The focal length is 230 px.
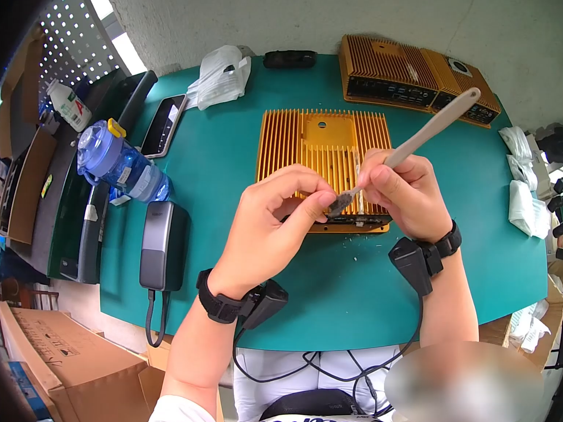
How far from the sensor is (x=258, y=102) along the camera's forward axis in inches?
15.81

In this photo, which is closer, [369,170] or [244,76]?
[369,170]

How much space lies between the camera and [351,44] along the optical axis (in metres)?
0.348

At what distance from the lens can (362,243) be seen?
0.991ft

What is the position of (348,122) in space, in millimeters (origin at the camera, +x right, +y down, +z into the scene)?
(92, -129, 297)

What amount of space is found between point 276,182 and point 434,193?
0.488 feet

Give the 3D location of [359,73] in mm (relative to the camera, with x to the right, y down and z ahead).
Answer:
(126, -246, 325)

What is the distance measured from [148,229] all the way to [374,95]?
44.8cm

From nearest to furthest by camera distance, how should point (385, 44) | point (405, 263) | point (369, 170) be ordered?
point (369, 170) → point (405, 263) → point (385, 44)

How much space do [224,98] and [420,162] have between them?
35.5cm

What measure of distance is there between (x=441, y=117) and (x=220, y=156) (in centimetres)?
33.2

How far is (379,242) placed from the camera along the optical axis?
0.975 feet

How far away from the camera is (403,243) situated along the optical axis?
205mm

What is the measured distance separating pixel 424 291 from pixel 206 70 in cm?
54.5

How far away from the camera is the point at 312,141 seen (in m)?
0.294

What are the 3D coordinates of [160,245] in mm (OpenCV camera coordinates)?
(-175, 46, 286)

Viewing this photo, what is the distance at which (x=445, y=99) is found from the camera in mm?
325

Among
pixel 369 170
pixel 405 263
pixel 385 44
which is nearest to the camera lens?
pixel 369 170

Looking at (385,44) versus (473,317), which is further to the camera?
(385,44)

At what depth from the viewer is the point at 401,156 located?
0.528ft

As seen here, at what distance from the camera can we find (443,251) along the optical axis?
192mm

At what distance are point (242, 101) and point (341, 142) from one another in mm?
237
